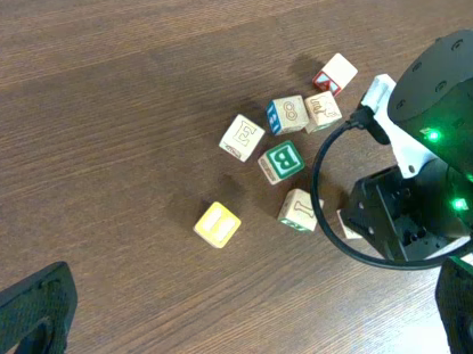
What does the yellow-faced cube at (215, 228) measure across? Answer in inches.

1.2 inches

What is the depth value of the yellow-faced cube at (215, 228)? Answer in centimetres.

32.0 centimetres

